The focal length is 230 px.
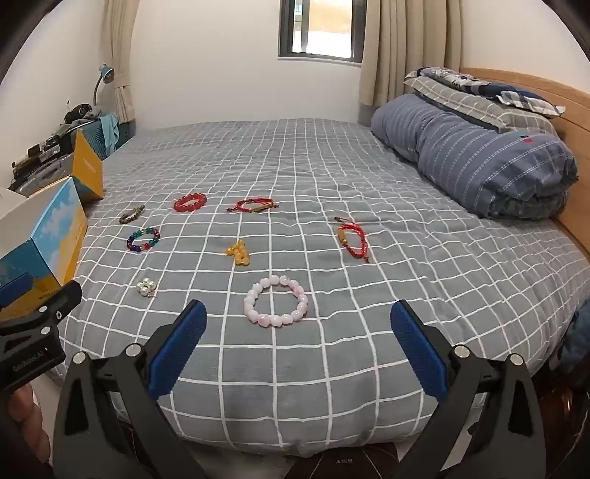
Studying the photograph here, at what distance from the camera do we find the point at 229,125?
1.086m

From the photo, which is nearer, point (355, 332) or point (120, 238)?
point (355, 332)

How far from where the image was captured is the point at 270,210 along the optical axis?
0.405 m

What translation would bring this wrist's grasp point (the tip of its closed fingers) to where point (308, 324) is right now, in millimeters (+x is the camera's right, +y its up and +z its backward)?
(6, -49, -92)

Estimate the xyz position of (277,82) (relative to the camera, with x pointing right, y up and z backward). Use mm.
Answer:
(-130, 878, -1043)

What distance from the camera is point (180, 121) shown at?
1.113 m

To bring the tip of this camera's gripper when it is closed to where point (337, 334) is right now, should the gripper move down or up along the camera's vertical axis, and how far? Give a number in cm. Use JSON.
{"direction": "down", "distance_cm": 5.8}

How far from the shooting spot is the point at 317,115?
1.169 metres

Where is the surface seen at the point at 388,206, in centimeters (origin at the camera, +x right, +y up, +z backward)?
(17.8, 6.8, -43.4)

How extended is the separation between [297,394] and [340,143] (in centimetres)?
97.9

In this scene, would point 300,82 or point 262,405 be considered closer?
point 262,405

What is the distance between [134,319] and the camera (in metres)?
0.195

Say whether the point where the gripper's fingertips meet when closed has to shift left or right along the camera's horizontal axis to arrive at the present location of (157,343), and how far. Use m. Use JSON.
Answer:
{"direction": "left", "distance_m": 0.055}

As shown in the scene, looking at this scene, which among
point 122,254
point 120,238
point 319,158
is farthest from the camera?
point 319,158

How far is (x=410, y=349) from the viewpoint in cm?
8.4

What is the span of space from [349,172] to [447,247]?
394 mm

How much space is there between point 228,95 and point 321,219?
1132 millimetres

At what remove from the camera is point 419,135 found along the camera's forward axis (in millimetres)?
639

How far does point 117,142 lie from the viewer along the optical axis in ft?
3.064

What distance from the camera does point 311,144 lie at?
2.977ft

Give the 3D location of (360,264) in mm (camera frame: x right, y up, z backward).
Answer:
(81, -33, -301)

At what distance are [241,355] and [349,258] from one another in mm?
194

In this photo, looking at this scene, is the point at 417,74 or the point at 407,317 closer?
the point at 407,317

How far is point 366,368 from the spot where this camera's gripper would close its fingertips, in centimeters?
11.3

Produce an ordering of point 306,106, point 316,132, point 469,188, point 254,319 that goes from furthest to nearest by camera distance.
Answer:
point 306,106 > point 316,132 > point 469,188 > point 254,319

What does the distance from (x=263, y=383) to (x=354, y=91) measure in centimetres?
138.2

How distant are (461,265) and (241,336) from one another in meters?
0.332
